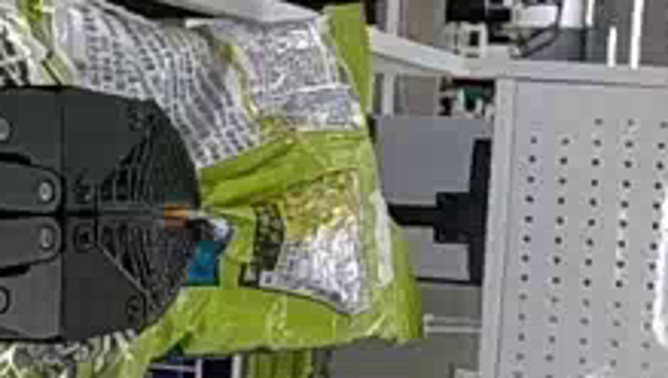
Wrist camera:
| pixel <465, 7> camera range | 9.07 m |
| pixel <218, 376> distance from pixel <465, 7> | 8.00 m |
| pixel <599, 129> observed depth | 0.51 m |
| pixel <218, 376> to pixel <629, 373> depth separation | 1.50 m |
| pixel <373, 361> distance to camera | 2.27 m |
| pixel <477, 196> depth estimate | 1.42 m |
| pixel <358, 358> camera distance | 2.28 m |
